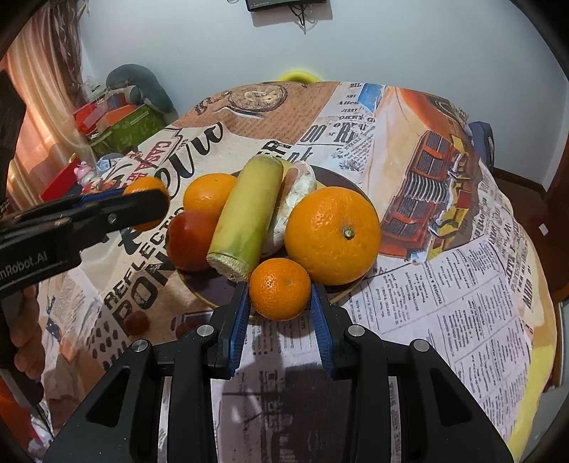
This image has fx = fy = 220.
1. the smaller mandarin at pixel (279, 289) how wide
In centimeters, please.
3.3
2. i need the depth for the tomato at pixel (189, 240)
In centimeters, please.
15.1
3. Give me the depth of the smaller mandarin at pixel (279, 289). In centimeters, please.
10.6
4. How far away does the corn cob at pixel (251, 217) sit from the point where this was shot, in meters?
0.151
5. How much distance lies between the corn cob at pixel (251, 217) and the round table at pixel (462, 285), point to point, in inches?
7.3
